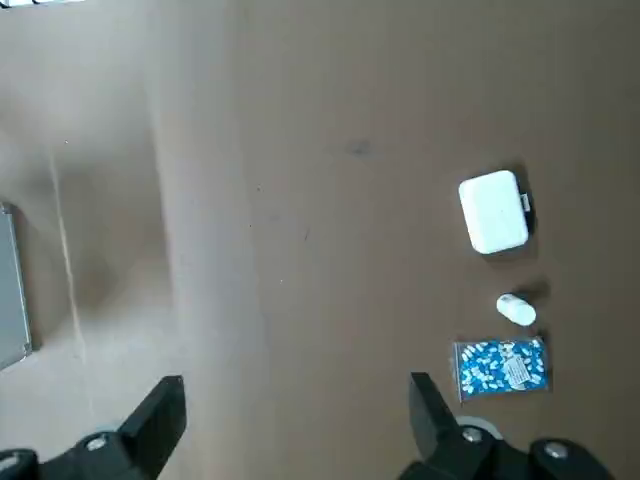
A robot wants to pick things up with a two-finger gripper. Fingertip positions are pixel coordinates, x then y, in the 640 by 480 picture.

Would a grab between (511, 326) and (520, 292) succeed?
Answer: Yes

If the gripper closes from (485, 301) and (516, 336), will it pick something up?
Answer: No

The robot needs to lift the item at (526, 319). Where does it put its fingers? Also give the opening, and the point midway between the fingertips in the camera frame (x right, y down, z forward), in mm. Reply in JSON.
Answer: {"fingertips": [[505, 324], [525, 294]], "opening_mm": 52, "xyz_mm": [276, 97, 549]}

